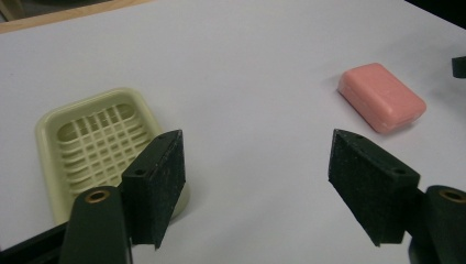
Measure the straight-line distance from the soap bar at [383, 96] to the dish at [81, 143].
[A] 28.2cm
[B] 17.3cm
A
